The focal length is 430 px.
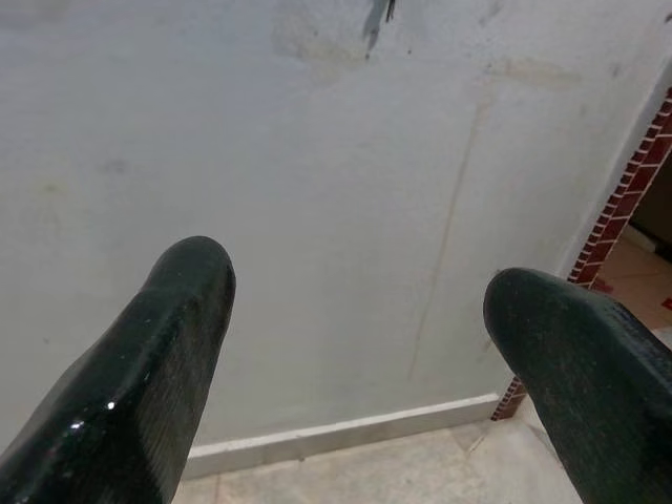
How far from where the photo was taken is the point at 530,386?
8.9 centimetres

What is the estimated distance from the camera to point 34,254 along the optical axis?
1.676ft

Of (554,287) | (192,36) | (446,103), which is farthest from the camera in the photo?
(446,103)

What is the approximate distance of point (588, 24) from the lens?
0.549 m

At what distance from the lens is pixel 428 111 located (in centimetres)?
55.6

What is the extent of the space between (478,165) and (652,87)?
29.0cm

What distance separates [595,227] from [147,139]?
0.727 metres

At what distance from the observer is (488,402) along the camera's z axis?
38.80 inches

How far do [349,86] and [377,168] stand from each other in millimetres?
118

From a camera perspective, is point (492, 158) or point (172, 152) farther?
point (492, 158)

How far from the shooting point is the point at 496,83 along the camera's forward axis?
0.561 m

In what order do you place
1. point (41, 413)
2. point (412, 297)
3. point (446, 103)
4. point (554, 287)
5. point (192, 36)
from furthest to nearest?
point (412, 297) > point (446, 103) > point (192, 36) > point (554, 287) > point (41, 413)

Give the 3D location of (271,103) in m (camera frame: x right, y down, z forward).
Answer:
(-0.077, -0.172, 0.494)

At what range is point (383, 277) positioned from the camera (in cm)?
69.5

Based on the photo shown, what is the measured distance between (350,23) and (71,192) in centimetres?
37.0

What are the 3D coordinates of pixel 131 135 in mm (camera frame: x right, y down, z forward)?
(-229, -128, 471)

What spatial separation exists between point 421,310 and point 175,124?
1.658ft

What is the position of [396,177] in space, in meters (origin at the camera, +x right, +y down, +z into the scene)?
(0.083, -0.103, 0.598)

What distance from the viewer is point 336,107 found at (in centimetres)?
51.8

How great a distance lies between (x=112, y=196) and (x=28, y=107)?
0.389 ft

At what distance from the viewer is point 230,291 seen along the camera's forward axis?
9.8 centimetres

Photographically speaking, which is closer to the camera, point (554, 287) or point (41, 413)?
point (41, 413)
